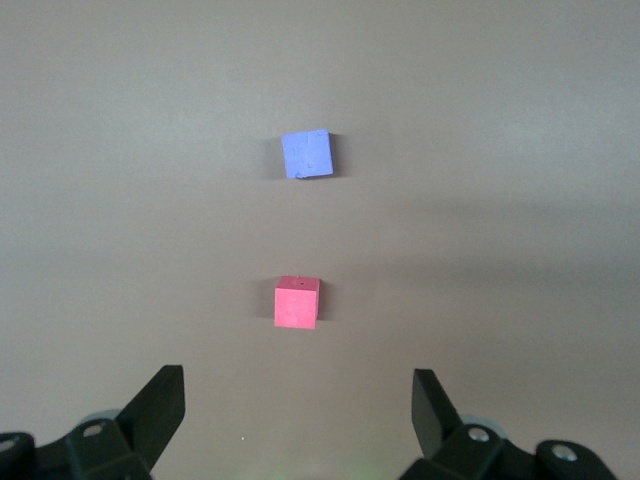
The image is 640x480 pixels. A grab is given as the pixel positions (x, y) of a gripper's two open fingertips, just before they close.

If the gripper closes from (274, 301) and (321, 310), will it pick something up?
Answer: Yes

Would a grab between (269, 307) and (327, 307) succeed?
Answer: Yes

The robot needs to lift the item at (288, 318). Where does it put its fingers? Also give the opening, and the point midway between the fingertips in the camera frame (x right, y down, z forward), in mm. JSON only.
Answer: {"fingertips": [[271, 298], [324, 303]], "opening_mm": 81, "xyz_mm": [-38, 86, 588]}

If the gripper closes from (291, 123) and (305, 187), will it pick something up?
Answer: Yes

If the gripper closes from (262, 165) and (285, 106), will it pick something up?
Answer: No

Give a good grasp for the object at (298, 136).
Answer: [[280, 158], [338, 150]]

